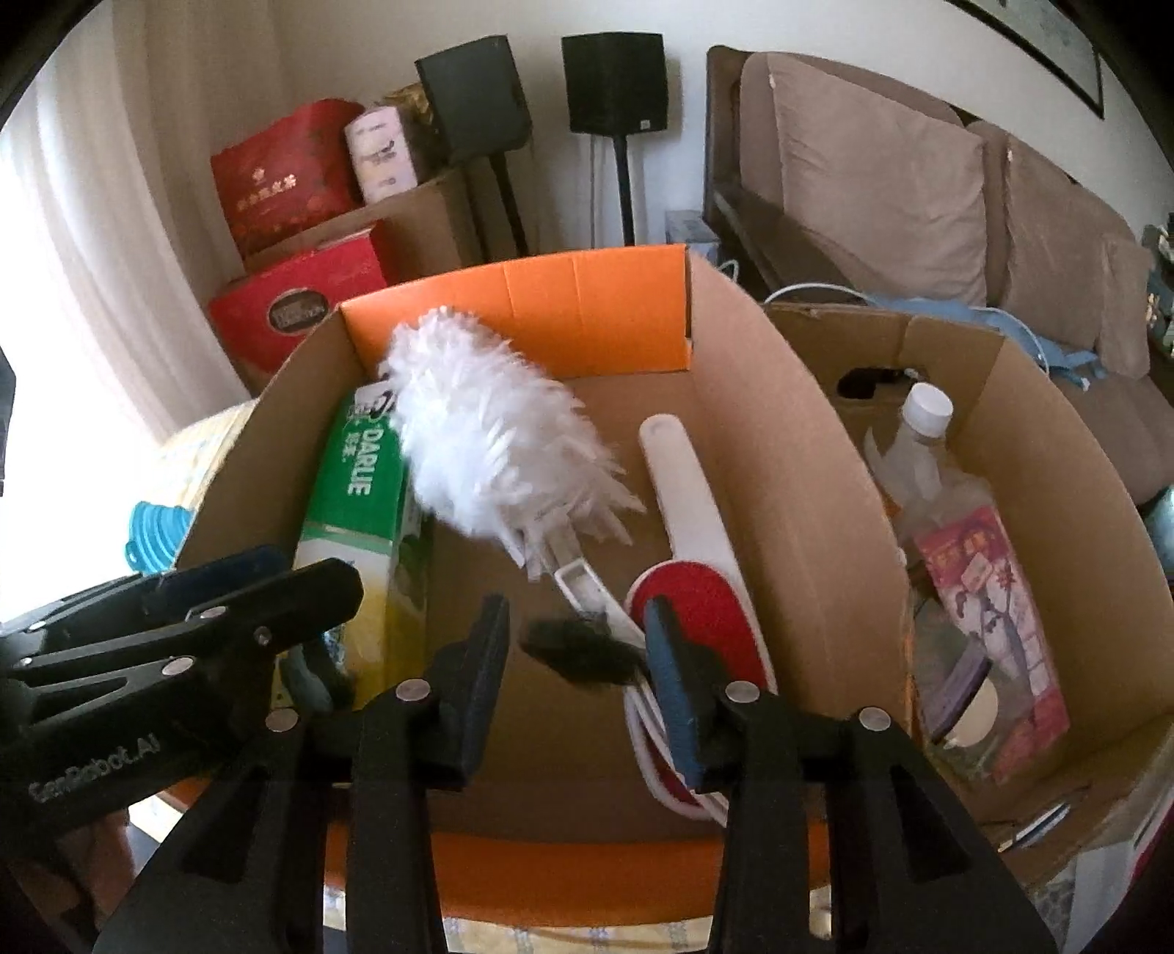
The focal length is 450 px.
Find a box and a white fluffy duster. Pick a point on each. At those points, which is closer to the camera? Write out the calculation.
Box: at (263, 316), depth ≈ 55.5 cm
White fluffy duster: at (503, 455), depth ≈ 15.6 cm
Depths: 15.6 < 55.5
Closer: white fluffy duster
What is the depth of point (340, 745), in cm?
6.3
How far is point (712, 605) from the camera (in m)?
0.17
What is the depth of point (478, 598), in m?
0.21
